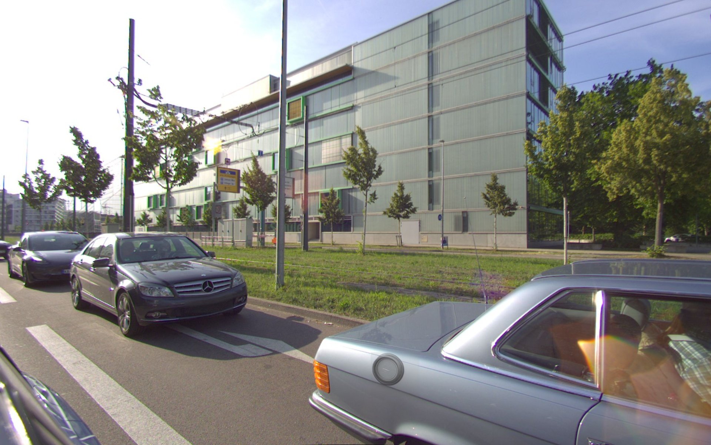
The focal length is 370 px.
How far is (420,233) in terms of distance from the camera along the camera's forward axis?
1668 inches

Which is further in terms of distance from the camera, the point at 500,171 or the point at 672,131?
the point at 500,171

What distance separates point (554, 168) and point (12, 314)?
15.8m

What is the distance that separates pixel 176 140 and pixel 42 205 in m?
21.4

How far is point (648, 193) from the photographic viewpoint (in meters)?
25.7

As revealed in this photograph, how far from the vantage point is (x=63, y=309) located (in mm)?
7006

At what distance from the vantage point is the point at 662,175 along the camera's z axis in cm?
2446

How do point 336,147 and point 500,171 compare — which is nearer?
point 500,171

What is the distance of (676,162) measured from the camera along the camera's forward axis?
69.3 feet

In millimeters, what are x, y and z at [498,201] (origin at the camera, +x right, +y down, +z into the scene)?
(12263, -1550, 30389)

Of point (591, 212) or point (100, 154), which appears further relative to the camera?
point (591, 212)

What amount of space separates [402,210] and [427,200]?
17.9 feet

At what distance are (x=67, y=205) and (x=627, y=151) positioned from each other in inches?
2790

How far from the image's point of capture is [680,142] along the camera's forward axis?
21541 millimetres

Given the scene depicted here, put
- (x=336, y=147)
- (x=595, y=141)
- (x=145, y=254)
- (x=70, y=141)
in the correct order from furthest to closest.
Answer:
(x=336, y=147), (x=70, y=141), (x=595, y=141), (x=145, y=254)

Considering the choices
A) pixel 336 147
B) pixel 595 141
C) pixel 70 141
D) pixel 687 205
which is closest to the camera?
pixel 595 141

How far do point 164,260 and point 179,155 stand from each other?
7962 millimetres

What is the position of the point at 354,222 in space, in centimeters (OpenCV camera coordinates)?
(58, 11, 4911)

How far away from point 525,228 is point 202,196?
63.4 m

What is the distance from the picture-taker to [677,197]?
2933 centimetres

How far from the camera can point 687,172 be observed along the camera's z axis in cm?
2339

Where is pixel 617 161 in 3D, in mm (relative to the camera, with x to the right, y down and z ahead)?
(17174, -3695, 23757)

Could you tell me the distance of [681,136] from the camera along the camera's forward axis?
22283 millimetres
